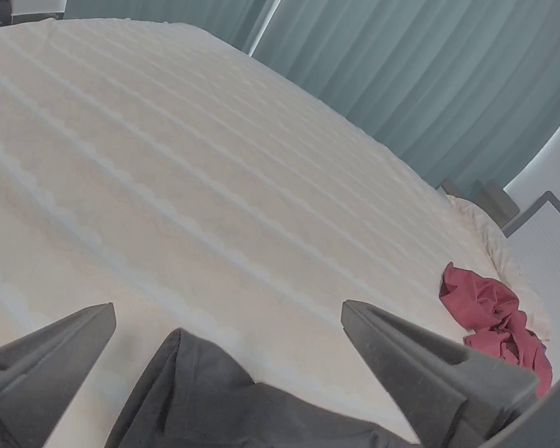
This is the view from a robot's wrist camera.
The real-world distance between the surface at [398, 98] and the surface at [231, 148] is approximately 124.4 cm.
Between the surface at [271, 319] and the surface at [329, 215], the lens is nearest to the surface at [271, 319].
From where the picture was taken, the surface at [196, 137] is about 32.8 cm away.
Between the surface at [118, 207] and the surface at [398, 98], the one closer to the camera is the surface at [118, 207].
By my estimate, the surface at [138, 269] is 17.8 cm from the camera.
Along the camera's viewing axis, the surface at [231, 148] is 35.9 cm out.
